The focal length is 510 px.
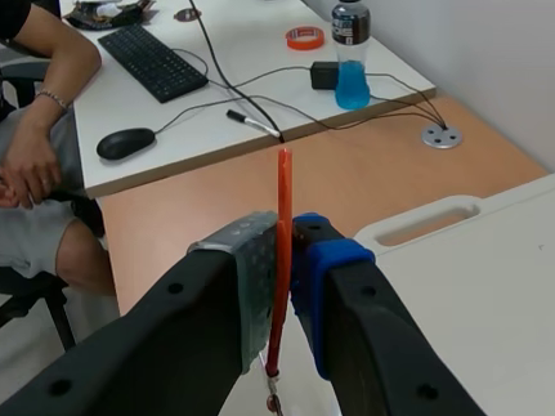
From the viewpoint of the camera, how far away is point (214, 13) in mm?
1380

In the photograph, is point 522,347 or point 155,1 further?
point 155,1

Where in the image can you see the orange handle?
(283, 192)

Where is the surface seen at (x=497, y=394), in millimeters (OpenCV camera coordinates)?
(148, 126, 320)

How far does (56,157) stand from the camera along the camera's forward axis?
3.510ft

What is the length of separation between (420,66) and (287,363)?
86.8 centimetres

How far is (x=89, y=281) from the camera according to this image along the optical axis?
1.170m

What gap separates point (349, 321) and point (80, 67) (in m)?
1.184

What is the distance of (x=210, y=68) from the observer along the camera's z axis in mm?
1143

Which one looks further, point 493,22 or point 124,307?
point 493,22

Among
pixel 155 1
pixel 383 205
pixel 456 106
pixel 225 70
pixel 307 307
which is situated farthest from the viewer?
pixel 155 1

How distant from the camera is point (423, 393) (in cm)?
6.5

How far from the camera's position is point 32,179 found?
3.398 feet

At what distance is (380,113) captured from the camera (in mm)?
964

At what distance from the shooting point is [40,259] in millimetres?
1094

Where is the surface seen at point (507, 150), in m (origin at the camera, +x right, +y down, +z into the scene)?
(0.399, -0.101, 0.836)

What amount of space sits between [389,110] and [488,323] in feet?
2.211

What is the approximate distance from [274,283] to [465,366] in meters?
0.270
